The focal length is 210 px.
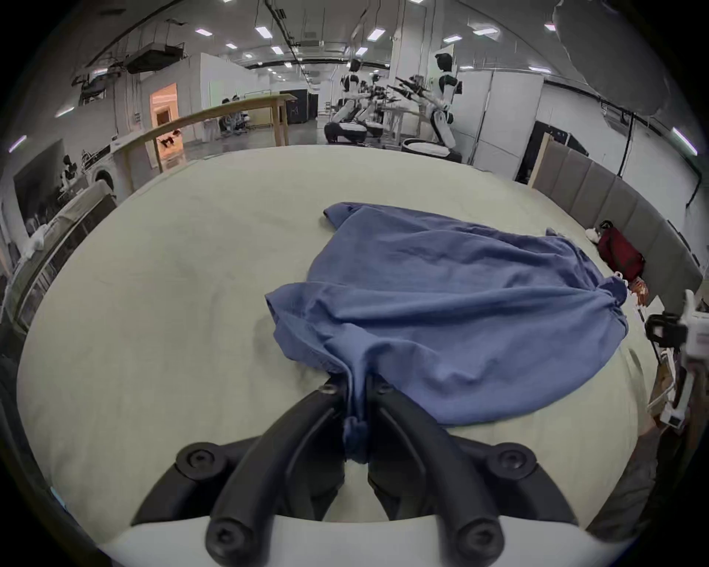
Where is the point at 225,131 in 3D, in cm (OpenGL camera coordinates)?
(-375.4, 442.1, -424.3)

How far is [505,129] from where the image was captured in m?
1.762

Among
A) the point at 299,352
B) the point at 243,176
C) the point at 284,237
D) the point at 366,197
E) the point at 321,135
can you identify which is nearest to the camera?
the point at 299,352

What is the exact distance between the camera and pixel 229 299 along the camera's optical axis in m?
0.174

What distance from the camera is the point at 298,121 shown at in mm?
5753

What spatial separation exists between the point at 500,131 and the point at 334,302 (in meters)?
3.330

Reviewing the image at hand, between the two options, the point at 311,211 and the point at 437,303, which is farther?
the point at 311,211

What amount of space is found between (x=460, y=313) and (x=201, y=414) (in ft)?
0.709

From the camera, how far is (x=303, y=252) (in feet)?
0.754

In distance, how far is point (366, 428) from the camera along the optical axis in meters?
0.080

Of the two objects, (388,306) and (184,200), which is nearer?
(388,306)

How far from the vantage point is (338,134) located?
281.9 cm

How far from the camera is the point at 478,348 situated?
142 millimetres

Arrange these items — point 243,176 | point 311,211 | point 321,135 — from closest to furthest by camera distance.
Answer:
point 311,211 → point 243,176 → point 321,135

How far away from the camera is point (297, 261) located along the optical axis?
219 millimetres

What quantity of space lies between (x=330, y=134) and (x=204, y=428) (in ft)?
12.267

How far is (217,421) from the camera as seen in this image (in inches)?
3.99

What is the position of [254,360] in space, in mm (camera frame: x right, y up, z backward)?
(-74, -57, -138)

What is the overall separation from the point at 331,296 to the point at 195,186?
525mm

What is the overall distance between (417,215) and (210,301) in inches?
11.57

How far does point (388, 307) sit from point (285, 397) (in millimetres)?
99

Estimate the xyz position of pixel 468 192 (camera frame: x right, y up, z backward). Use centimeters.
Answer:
(30.1, 24.4, -47.1)

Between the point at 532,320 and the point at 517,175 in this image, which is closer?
the point at 532,320
